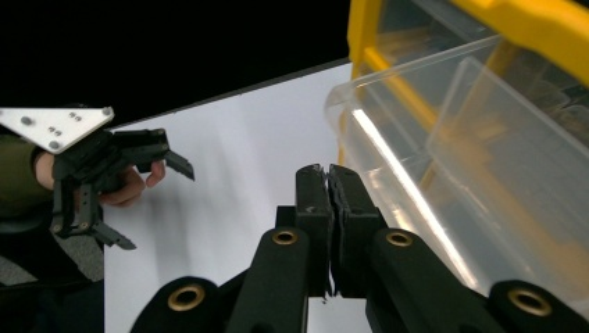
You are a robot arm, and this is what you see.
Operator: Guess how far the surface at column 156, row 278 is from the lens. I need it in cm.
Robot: 38 cm
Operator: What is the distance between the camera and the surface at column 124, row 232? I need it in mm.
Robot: 421 mm
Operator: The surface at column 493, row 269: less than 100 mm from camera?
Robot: no
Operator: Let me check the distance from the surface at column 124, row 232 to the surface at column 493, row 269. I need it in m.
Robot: 0.43 m
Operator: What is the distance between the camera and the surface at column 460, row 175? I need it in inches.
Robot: 8 in
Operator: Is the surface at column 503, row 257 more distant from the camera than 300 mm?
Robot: no
